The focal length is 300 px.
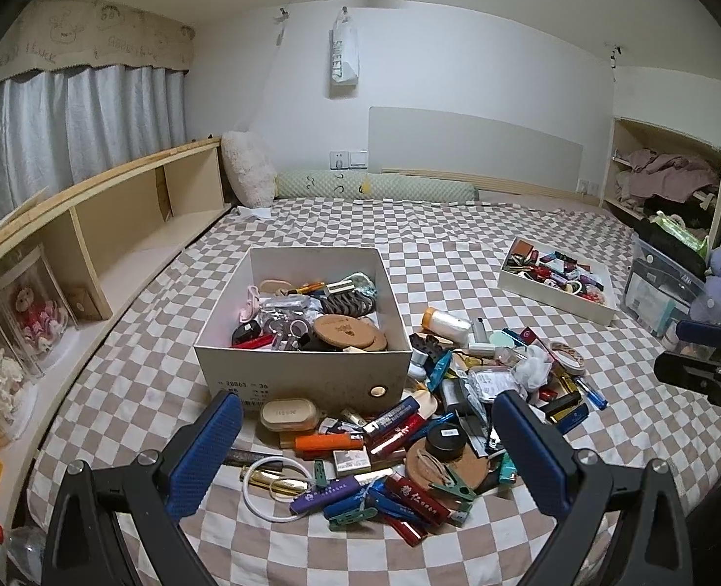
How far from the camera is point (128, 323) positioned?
494 millimetres

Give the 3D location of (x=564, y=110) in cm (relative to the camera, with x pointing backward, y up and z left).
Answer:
(-107.9, 96.1, -104.0)

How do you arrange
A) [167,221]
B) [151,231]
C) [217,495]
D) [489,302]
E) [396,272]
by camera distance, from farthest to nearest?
[167,221] → [151,231] → [396,272] → [489,302] → [217,495]

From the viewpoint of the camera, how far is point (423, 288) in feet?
2.19

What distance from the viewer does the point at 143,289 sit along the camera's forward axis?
1.928 ft

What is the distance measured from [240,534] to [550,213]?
1517 millimetres

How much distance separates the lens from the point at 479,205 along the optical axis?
3.853ft

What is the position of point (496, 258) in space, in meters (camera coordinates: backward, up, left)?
(-0.800, 0.102, -0.388)

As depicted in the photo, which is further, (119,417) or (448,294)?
(448,294)

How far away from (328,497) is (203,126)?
60.19 inches

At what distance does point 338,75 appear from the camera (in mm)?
987

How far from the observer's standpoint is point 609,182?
125.3 cm

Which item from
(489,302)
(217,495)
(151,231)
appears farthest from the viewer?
(151,231)

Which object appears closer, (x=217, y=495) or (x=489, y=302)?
(x=217, y=495)

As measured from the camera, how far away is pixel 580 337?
0.51m

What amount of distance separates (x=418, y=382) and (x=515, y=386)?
0.14m

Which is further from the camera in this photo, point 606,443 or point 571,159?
point 571,159

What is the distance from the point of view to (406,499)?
0.26m

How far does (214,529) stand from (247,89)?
1.51 metres

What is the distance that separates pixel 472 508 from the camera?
25.8 cm

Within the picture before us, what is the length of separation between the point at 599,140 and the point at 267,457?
1.99 m

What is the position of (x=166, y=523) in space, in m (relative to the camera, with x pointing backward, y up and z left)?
(-0.041, -0.050, 0.044)

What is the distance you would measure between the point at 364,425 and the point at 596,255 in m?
1.03
